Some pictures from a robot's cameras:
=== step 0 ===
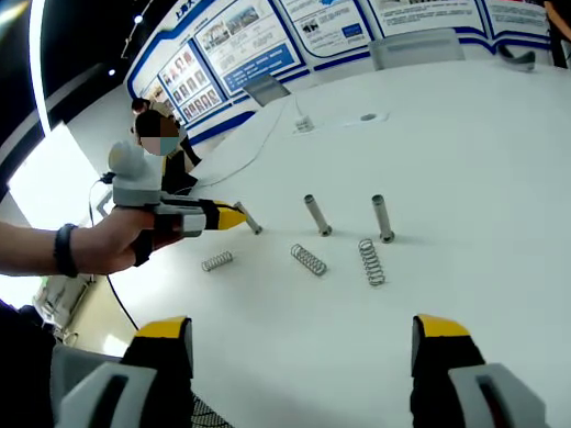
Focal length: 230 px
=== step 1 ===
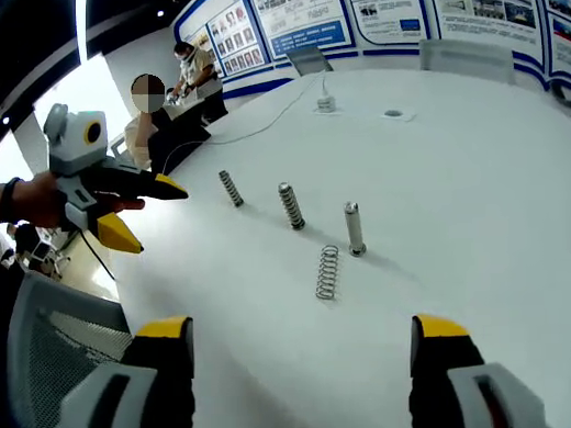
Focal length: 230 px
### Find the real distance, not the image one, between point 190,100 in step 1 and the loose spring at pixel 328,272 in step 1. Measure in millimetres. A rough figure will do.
They're about 2536mm apart.

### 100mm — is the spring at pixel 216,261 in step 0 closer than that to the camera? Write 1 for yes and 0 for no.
0

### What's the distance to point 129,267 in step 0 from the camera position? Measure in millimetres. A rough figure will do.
It's 236mm away.

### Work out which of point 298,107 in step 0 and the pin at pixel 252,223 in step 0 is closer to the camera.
Looks like the pin at pixel 252,223 in step 0.

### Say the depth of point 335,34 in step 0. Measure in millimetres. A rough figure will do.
Roughly 1597mm.

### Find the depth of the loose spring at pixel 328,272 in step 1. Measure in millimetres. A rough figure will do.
Its depth is about 206mm.

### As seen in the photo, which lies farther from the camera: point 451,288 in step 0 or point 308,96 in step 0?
It would be point 308,96 in step 0.

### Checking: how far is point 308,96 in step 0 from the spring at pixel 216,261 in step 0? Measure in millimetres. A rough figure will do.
850mm or so.

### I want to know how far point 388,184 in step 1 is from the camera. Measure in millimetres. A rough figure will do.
Roughly 267mm from the viewpoint.

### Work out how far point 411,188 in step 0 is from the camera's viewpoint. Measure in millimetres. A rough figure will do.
Close to 264mm.

